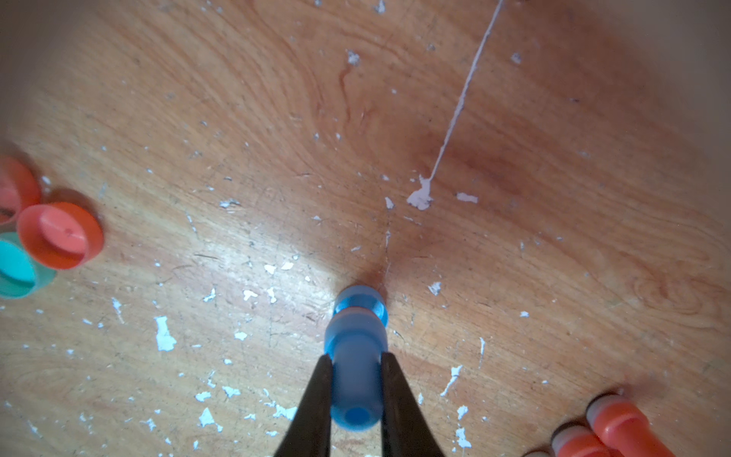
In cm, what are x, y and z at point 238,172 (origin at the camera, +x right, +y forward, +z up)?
(-5.0, 10.7, 1.9)

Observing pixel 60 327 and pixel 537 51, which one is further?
pixel 60 327

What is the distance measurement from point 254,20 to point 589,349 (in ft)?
0.71

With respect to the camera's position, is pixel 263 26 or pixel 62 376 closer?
pixel 263 26

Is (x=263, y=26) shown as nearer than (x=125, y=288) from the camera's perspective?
Yes

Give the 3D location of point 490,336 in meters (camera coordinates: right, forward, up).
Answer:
(0.070, 0.135, -0.056)

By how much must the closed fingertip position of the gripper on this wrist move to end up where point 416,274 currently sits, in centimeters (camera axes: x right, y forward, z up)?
(2.8, 2.8, 2.8)

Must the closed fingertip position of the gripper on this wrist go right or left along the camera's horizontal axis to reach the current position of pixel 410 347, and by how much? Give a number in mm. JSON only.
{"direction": "right", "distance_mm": 27}

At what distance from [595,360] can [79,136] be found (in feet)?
0.87

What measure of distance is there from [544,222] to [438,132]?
64 millimetres

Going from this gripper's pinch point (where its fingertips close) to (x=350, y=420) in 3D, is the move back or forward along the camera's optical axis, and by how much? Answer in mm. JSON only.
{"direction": "back", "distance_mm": 18}

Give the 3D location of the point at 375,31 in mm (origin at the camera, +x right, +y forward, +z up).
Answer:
(7, 95, 66)

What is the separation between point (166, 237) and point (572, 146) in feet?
0.59

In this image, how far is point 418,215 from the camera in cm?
11.5

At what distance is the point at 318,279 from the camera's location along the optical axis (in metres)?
0.12

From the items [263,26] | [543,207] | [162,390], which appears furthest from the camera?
[162,390]

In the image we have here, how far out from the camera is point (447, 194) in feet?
0.37

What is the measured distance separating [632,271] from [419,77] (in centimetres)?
13.8

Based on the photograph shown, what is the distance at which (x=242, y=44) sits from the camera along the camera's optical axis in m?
0.09

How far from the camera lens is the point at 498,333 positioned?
13.5cm

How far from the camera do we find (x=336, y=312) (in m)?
0.12

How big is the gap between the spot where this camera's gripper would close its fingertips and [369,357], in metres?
0.009

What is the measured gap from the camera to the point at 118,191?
0.353 ft

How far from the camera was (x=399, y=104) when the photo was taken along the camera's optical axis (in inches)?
4.02

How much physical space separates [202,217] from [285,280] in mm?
45

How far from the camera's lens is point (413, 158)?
108 millimetres

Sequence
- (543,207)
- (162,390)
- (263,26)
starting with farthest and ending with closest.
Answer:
(162,390) → (543,207) → (263,26)
